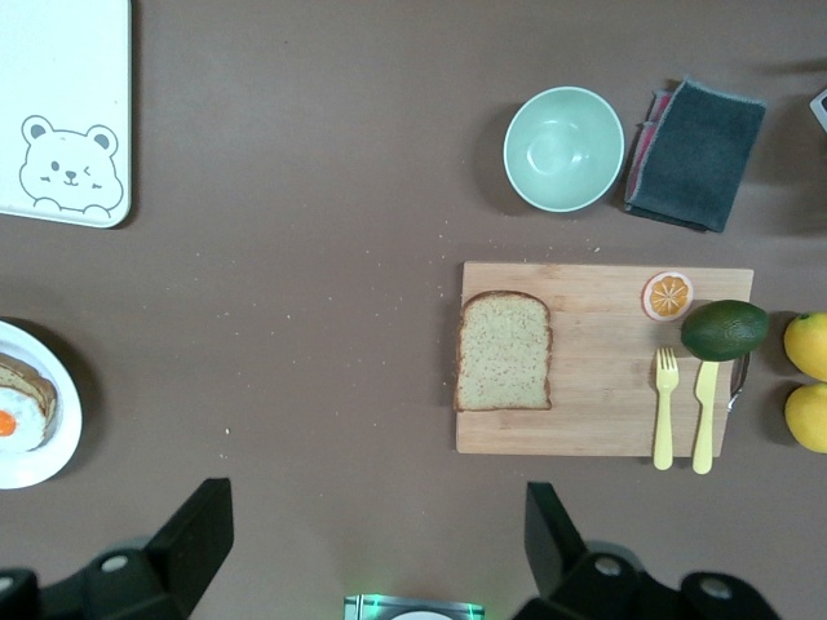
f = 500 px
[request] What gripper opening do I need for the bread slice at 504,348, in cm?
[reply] 10.7 centimetres.
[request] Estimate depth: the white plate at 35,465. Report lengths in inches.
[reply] 24.6 inches.
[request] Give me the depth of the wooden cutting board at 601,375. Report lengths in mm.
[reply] 591 millimetres.
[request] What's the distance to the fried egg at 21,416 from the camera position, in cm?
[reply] 59.6 centimetres.
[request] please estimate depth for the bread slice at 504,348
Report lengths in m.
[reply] 0.584 metres.
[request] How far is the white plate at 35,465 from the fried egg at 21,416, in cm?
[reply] 7.4 centimetres.
